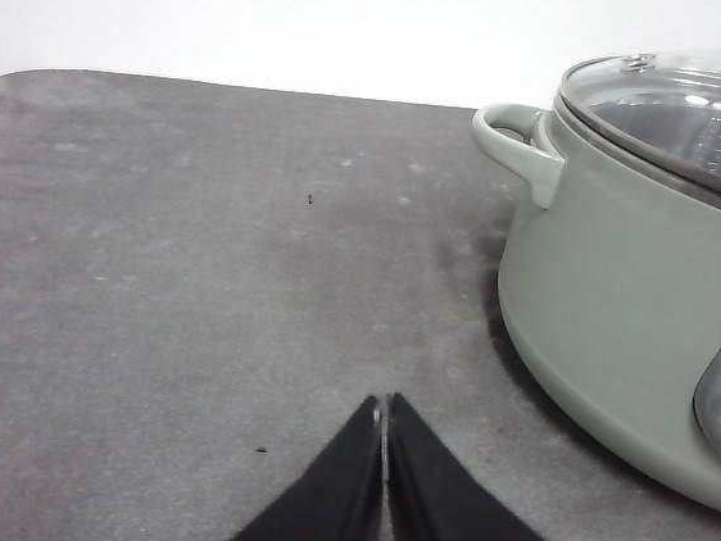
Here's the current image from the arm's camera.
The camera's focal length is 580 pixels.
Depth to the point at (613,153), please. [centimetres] roughly 21.9 cm
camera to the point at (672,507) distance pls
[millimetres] roughly 249 mm
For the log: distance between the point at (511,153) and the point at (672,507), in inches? roughly 6.7 in
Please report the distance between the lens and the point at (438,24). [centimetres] roughly 67.6 cm
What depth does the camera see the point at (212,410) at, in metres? roughly 0.279 m
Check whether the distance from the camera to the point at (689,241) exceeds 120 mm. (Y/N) Y
